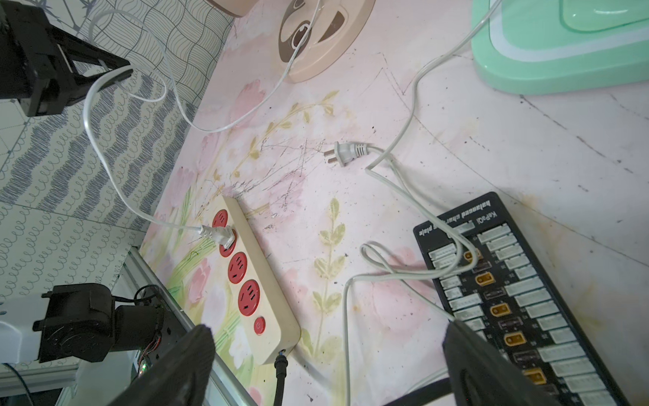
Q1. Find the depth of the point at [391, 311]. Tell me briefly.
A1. The point at [391, 311] sits about 8.9 in away.

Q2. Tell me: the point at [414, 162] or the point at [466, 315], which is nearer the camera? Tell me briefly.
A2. The point at [466, 315] is closest.

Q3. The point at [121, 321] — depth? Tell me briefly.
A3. 15.6 in or so.

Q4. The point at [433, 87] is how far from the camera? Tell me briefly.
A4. 10.3 in from the camera.

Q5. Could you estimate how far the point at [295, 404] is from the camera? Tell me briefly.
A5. The camera is 10.2 in from the point at [295, 404].

